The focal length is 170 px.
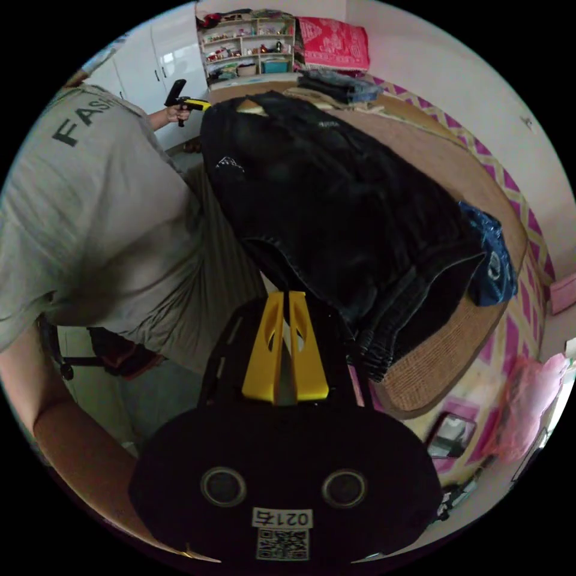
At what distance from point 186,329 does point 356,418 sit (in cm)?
42.8

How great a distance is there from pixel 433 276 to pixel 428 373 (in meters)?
0.164

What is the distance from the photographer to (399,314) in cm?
20.6

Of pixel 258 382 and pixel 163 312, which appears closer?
pixel 258 382

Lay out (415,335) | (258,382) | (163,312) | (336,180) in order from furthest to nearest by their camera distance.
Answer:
(163,312), (336,180), (415,335), (258,382)

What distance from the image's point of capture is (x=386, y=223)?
244 mm

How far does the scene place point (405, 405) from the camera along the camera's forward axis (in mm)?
195

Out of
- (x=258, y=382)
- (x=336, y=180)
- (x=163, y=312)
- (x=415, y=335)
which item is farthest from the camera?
(x=163, y=312)

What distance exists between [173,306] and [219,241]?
21.1 centimetres

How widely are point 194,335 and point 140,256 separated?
0.224m

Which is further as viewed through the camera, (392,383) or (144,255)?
(144,255)

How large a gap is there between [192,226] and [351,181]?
0.406m

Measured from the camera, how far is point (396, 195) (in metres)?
0.285

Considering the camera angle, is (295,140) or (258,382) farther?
(295,140)

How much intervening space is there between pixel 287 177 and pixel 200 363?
47.6 cm

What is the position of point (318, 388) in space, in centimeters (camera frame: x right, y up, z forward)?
(1.2, -3.8, 6.0)

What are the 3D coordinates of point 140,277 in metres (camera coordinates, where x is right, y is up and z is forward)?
(-0.323, 0.033, 0.283)

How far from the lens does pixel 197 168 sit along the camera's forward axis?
55.6cm

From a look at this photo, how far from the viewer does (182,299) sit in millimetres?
373

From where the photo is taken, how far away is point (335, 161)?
0.915 ft

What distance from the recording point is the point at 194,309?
0.383 metres

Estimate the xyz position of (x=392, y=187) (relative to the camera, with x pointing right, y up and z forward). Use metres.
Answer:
(0.230, 0.233, 0.292)

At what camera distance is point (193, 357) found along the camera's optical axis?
0.378 meters
